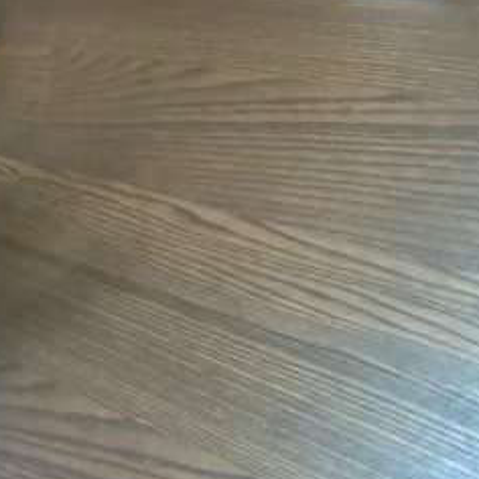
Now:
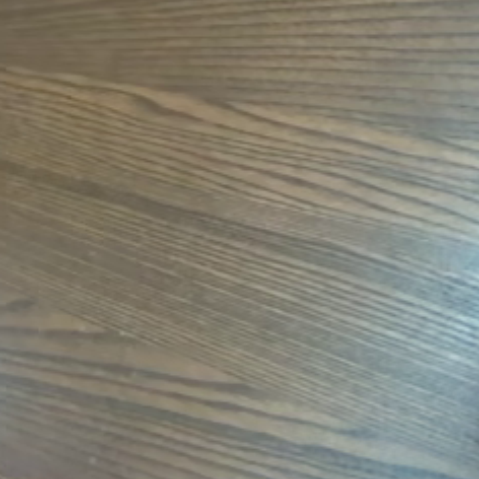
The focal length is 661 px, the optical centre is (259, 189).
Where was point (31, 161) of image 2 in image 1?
[72, 255]
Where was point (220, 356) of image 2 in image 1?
[232, 448]
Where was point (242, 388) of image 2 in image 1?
out of view
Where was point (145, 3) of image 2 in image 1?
[195, 130]
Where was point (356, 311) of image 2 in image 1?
[363, 415]
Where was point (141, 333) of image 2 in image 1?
[158, 422]
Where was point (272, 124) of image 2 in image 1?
[300, 243]
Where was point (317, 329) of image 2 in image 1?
[326, 429]
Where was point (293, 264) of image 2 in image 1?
[308, 368]
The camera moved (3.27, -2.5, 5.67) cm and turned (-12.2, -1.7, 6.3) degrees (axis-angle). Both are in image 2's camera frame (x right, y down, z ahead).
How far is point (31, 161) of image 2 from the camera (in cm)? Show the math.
Match in image 1: (72, 255)
Lens distortion: small
With the camera's turn undone = (72, 255) rotated by (12.2, 1.7, -6.3) degrees = (94, 133)
Disparity in x = 94 - 31 = 63 px
Pixels from centre = 94 - 259 = -165 px
Depth = (focal length · move right - pixels from centre · move ahead) / disparity = (661 · 3.27 - (-165) · 5.67) / 63 = (2161.47 - (-935.55)) / 63 = 3097.02 / 63 = 49.2 cm
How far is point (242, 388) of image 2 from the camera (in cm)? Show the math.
Match in image 1: out of view, so can't triangulate
Depth ≈ 38.6 cm
